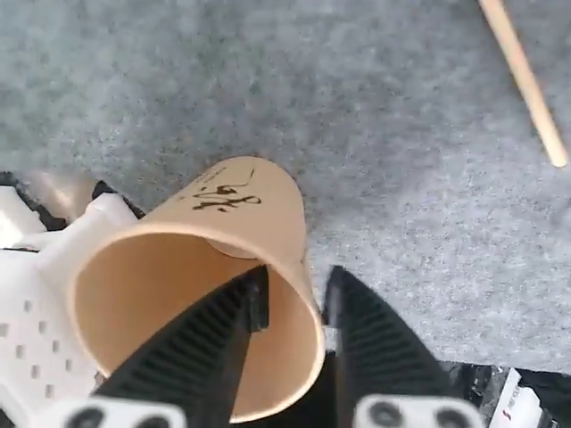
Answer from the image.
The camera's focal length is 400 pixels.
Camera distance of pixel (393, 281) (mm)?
about 205 mm
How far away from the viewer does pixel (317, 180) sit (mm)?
about 184 mm
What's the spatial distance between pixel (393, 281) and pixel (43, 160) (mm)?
about 180 mm
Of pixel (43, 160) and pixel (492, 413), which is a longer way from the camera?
pixel (492, 413)
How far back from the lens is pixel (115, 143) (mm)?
about 184 mm
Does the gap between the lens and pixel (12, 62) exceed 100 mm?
yes
